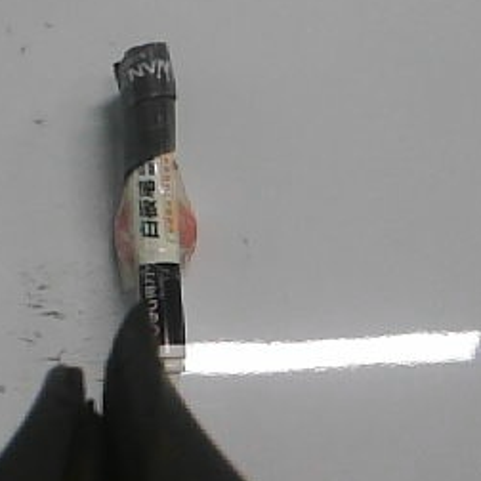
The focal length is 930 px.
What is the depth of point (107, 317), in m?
0.339
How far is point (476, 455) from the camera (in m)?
0.329
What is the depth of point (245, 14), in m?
0.361
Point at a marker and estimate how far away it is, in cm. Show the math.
Pixel: (153, 228)
Edge pixels: (119, 208), (189, 208)
Size in pixels = 189 − 119 = 70 px
True size ≈ 2.5 cm
Depth = focal length × true size / size in pixels = 930 × 2.5 / 70 = 33.2 cm
